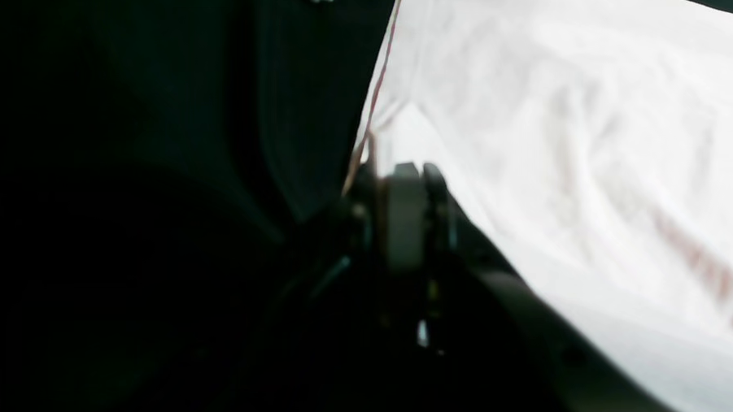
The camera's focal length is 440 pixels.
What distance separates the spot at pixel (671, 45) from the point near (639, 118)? Around 9.4 centimetres
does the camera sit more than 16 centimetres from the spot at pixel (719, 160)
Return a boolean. True
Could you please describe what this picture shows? It shows a blurry close-up of crumpled white material on the right, with dark shapes filling the left and bottom of the view.
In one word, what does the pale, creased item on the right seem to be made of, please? Fabric
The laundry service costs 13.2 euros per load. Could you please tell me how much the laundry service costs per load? The laundry service costs 13.2 euros per load.
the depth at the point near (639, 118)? Around 31.8 centimetres
